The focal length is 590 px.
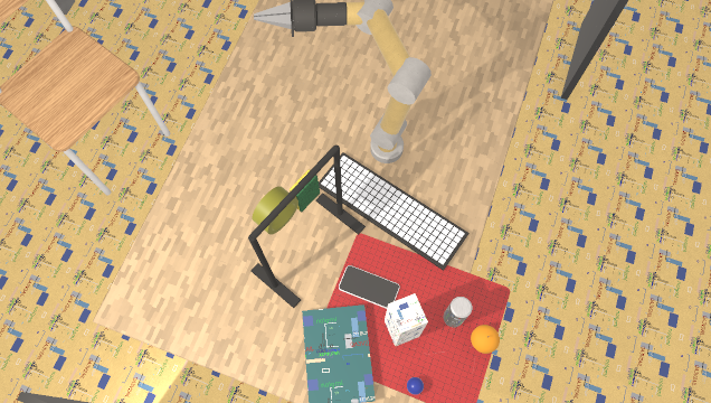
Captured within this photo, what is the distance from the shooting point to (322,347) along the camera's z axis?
1.525 metres

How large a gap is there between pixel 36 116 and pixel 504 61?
5.723 feet

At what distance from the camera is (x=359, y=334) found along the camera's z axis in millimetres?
1538

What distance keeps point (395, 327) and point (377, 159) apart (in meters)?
0.538

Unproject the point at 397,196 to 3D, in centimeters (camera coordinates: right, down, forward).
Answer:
(11.9, -1.4, 170.3)

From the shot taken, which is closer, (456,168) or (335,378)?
(335,378)

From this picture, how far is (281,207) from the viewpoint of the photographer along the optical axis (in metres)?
1.261

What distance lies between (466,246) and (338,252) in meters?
0.357

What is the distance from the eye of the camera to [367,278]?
1619 millimetres

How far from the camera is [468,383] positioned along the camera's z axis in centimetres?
152.4

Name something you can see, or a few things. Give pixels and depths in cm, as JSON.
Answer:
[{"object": "keyboard", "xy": [396, 212], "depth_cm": 168.6}, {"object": "book", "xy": [338, 356], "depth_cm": 151.6}, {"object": "phone", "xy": [368, 287], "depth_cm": 160.9}]

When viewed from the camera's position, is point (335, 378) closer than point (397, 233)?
Yes

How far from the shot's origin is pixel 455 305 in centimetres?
146.5

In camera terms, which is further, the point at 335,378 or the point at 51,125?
the point at 51,125

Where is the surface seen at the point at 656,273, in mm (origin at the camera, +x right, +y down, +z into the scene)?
(1240, 298, 2501)

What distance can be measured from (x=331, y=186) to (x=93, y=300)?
135.0cm

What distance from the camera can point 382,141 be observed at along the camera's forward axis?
165.7 cm

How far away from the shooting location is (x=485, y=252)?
2.535 meters
